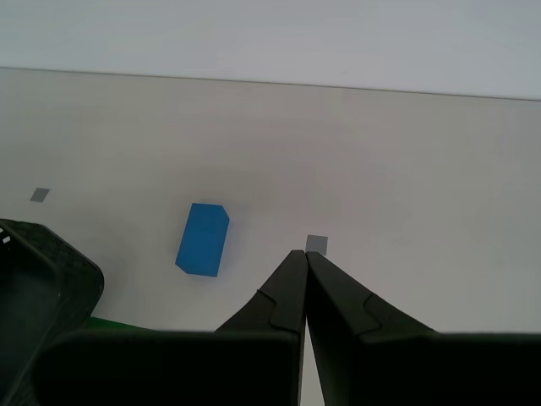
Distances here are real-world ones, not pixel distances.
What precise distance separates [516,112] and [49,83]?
2.622ft

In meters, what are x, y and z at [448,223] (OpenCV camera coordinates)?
(0.216, 0.024, 0.407)

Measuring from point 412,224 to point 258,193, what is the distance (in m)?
0.20

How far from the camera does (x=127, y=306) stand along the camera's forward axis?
390mm

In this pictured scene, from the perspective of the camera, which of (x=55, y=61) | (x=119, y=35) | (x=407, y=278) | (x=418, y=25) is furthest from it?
(x=55, y=61)

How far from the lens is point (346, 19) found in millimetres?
451

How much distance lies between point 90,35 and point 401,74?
0.51 meters

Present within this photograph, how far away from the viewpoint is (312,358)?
33.9 centimetres

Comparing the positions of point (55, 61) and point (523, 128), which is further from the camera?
point (55, 61)

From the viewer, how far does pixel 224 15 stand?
1.505ft

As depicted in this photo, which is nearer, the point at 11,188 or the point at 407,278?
the point at 407,278

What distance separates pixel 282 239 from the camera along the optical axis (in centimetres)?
41.3

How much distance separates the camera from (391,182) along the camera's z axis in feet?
1.45

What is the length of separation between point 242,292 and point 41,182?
0.36 meters

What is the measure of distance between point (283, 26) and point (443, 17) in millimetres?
212

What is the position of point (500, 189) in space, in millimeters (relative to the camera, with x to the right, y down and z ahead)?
(295, -20, 425)

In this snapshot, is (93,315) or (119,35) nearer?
(93,315)

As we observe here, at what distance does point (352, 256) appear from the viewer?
1.299ft

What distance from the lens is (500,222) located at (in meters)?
0.40

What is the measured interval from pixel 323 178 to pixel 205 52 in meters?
0.28

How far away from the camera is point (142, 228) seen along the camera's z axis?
1.443 ft

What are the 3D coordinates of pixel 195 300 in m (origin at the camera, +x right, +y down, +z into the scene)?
(-0.095, 0.114, 0.386)

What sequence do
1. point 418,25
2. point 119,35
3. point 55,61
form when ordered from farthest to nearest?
point 55,61 > point 119,35 > point 418,25
